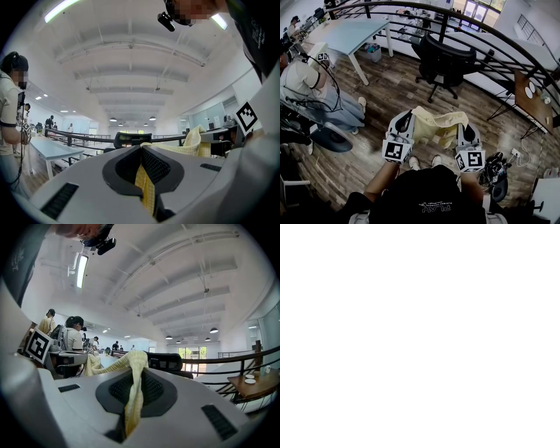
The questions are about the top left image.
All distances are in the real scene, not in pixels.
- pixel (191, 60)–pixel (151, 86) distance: 7.8 ft
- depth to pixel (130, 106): 18.7 ft
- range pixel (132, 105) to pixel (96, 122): 12.5 ft
